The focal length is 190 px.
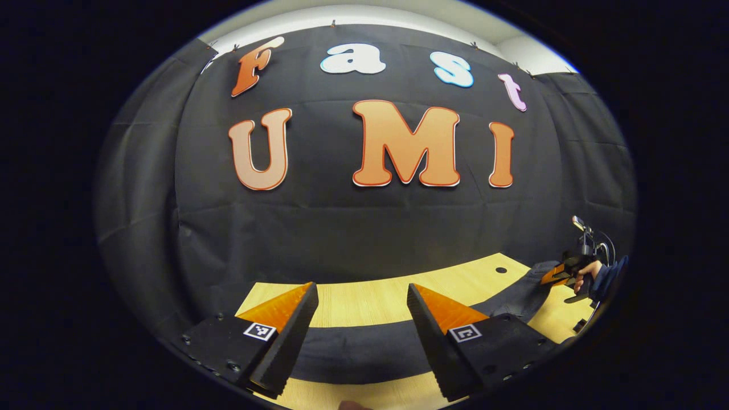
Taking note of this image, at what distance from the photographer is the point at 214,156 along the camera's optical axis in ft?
1.503

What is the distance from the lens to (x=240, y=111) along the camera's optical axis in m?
0.435

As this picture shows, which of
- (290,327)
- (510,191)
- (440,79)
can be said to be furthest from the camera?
(510,191)

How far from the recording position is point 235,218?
0.529 metres

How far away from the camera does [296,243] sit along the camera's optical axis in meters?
0.581

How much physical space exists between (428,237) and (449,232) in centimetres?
9.4

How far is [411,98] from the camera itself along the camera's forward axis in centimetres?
48.8

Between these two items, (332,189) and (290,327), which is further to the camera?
(332,189)

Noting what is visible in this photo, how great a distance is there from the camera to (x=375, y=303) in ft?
1.730

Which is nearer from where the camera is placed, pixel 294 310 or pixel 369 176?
pixel 294 310

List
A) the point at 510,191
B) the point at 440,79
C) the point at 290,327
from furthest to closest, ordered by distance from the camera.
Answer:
the point at 510,191 → the point at 440,79 → the point at 290,327

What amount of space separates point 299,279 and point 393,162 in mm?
589

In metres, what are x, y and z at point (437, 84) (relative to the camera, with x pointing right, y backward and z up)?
(0.265, -0.472, 0.514)

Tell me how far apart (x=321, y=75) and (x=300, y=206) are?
0.512 meters

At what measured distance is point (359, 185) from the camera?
21.68 inches

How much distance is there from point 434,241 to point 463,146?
16.43 inches

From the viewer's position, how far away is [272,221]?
0.550 meters

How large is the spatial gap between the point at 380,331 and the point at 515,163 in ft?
3.032

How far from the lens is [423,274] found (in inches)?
27.26

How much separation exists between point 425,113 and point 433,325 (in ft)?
2.057

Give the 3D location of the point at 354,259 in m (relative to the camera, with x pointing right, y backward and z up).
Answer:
(-0.034, -0.630, -0.205)

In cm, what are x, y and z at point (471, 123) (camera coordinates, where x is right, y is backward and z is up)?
(40.2, -52.1, 36.5)
